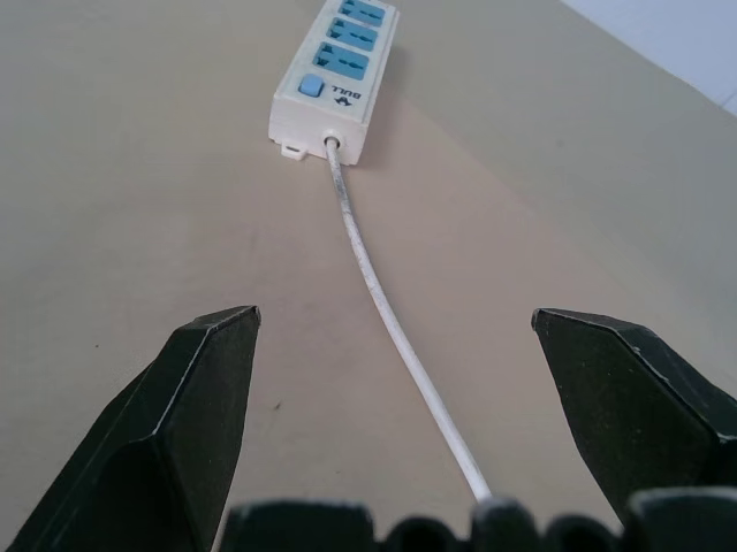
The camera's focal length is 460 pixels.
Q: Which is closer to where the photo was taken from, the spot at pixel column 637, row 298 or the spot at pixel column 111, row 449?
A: spot at pixel column 111, row 449
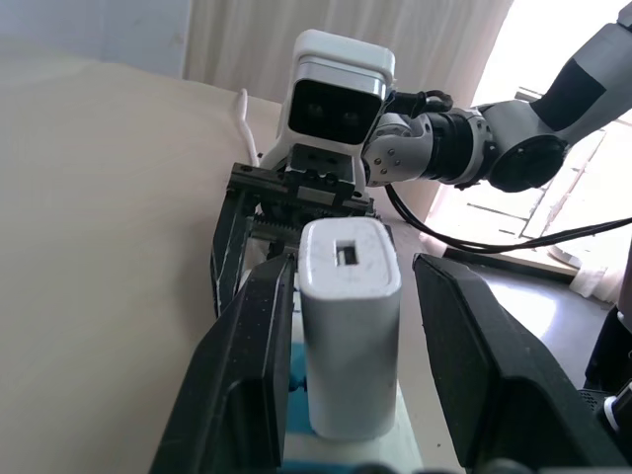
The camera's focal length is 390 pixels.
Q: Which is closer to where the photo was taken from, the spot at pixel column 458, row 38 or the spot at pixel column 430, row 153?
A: spot at pixel column 430, row 153
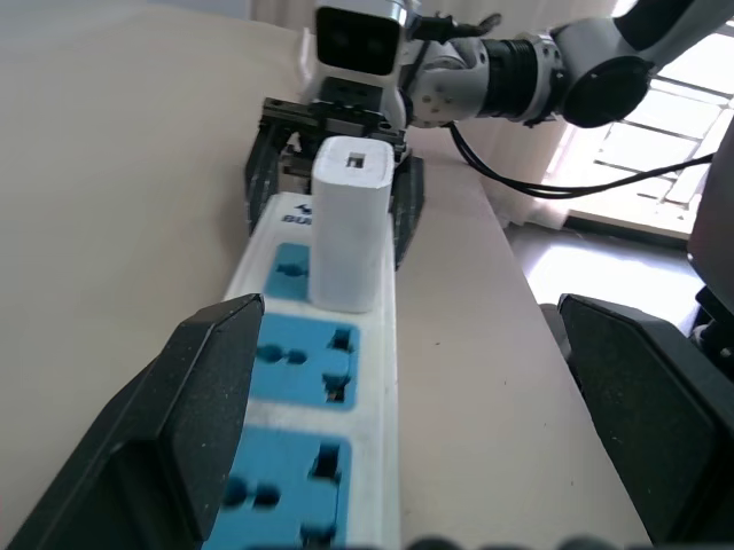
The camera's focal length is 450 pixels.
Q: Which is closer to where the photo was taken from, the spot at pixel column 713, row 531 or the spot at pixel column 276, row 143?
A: spot at pixel column 713, row 531
